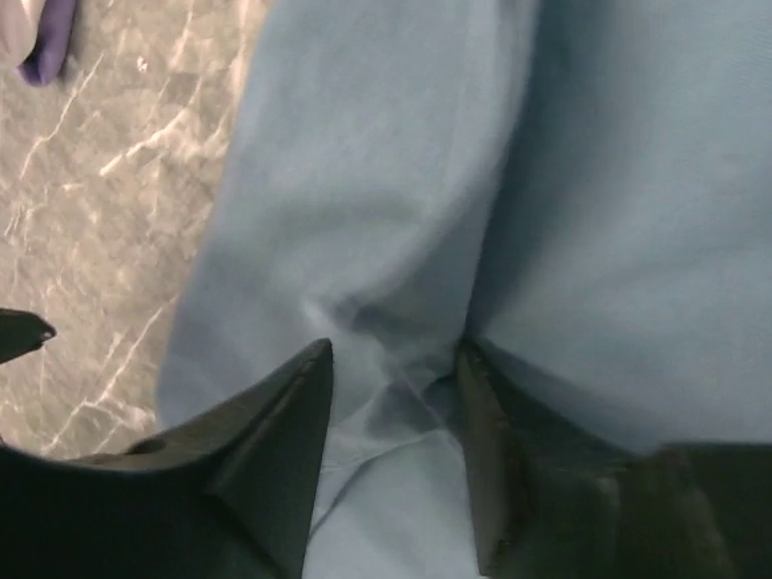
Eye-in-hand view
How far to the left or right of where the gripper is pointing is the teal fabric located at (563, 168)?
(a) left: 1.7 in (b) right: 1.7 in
b

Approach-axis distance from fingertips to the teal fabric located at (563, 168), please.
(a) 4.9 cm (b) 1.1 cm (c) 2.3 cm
c

